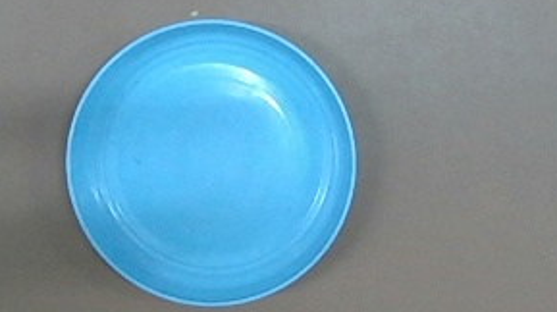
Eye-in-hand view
[request] What distance separates the blue plate from the camera?
A. 524mm
B. 807mm
[reply] A
[request] Let's figure out how wide the blue plate is.
A. 353mm
B. 637mm
C. 1149mm
D. 196mm
[reply] D
